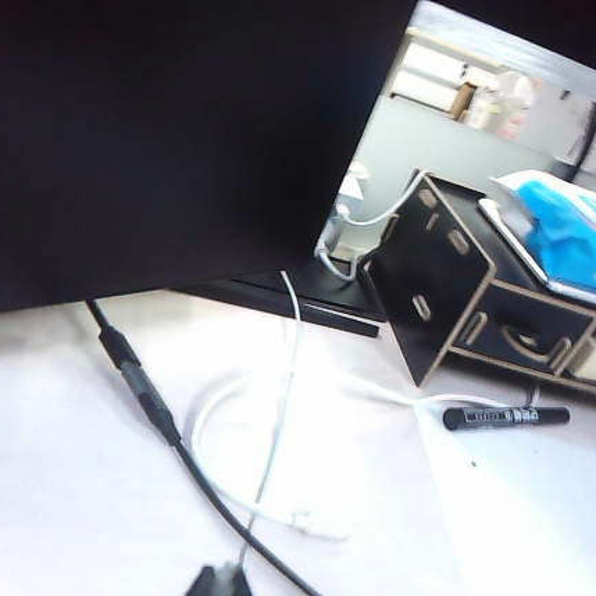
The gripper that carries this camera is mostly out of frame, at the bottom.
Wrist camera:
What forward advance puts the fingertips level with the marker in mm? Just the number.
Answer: 329
